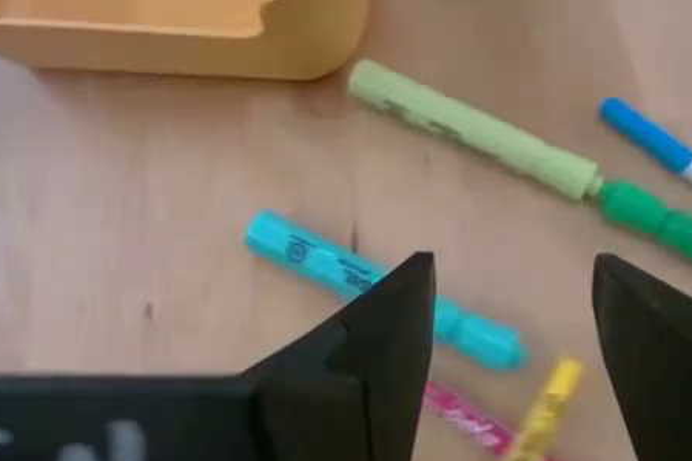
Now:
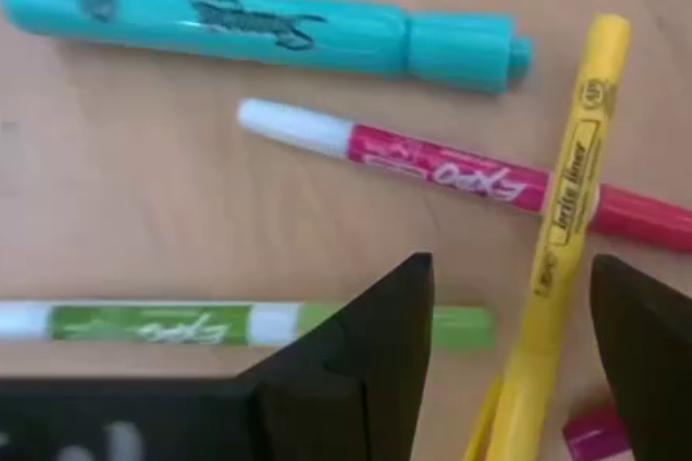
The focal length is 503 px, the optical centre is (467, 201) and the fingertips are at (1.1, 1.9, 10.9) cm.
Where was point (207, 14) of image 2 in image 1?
[350, 278]
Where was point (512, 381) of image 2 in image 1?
out of view
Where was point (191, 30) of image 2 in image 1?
[340, 283]
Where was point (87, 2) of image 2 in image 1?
[290, 250]
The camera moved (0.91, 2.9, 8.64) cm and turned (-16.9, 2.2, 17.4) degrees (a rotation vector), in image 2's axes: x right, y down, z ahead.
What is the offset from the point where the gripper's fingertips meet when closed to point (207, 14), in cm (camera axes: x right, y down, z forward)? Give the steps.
Match in image 1: (350, 278)
Lens distortion: small
Without the rotation = (350, 278) rotated by (16.9, -2.2, -17.4) degrees = (337, 165)
Shift in y = 165 - 14 = 151 px
Pixels from centre = 165 - 201 = -36 px
Depth = (focal length * move down - pixels from centre * move ahead) / shift = (503 * 2.9 - (-36) * 8.64) / 151 = (1458.7 - (-311.04)) / 151 = 1769.74 / 151 = 11.7 cm
Right of the camera = (x - centre x) * depth / focal length = (207 - 467) * 11.7 / 503 = -6.0 cm
Down from the camera = (y - centre y) * depth / focal length = (14 - 201) * 11.7 / 503 = -4.3 cm
Offset = (right, down, depth) - fingertips = (-6.0, -4.3, 11.7) - (1.1, 1.9, 10.9) = (-7.1, -6.2, 0.8) cm
If I closed now, would that point be between the fingertips? no
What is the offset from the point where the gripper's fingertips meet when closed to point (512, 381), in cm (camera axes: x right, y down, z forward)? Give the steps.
Match in image 1: out of view, so can't triangulate
Depth ~ 11.5 cm
Right of the camera = (x - centre x) * depth / focal length = (512 - 467) * 11.5 / 503 = 1.0 cm
Down from the camera = (y - centre y) * depth / focal length = (381 - 201) * 11.5 / 503 = 4.1 cm
Offset = (right, down, depth) - fingertips = (1.0, 4.1, 11.5) - (1.1, 1.9, 10.9) = (-0.1, 2.2, 0.6) cm
If I closed now, would that point be between the fingertips? no
